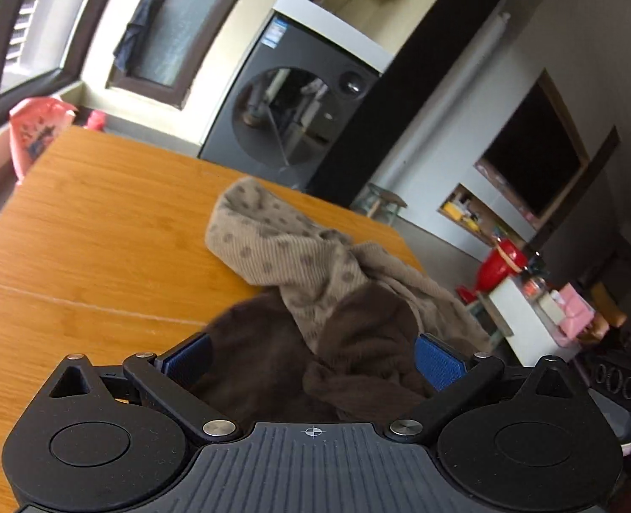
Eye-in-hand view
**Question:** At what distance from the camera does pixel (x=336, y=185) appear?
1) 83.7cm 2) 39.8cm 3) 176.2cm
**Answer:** 3

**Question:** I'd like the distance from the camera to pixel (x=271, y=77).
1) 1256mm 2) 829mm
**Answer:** 1

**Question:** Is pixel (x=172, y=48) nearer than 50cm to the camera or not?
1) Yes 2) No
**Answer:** 2

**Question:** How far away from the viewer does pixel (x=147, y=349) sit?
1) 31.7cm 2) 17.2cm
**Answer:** 2

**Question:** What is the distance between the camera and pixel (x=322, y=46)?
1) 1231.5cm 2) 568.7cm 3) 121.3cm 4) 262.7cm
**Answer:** 3

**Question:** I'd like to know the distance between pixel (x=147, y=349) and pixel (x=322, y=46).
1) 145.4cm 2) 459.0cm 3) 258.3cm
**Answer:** 1

